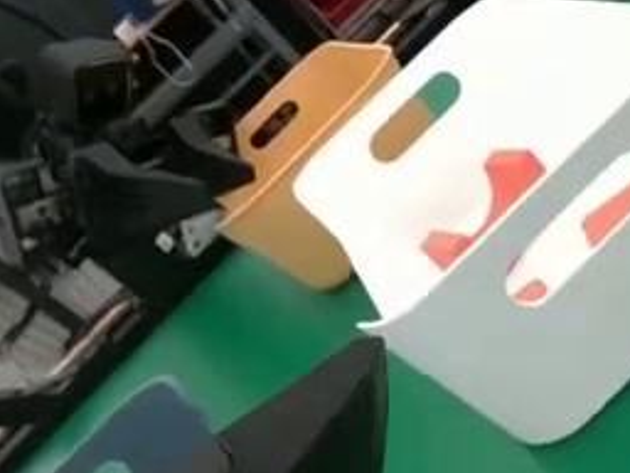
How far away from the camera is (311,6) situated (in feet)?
12.158

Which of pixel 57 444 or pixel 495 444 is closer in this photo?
pixel 495 444

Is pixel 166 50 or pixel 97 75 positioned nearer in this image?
pixel 97 75

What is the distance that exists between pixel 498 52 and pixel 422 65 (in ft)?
0.128

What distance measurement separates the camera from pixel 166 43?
3.739m

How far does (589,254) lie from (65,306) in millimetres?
2548

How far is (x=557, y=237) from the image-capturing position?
340mm

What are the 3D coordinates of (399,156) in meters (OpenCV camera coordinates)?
(0.044, -0.040, 0.405)

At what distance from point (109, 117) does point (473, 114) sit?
26.2 centimetres

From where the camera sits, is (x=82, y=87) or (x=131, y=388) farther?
(x=131, y=388)

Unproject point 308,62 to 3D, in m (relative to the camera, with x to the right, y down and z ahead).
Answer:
(-0.002, -0.127, 0.595)

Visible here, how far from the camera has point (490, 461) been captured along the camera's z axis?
0.938 feet

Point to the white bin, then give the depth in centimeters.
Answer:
[540, 215], 21.9 centimeters

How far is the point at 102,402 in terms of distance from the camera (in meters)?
0.653

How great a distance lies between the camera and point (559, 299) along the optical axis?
22.8cm

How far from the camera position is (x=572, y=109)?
34.8 centimetres

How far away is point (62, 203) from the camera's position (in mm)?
514

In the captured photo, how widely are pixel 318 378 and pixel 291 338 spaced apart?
0.388 metres
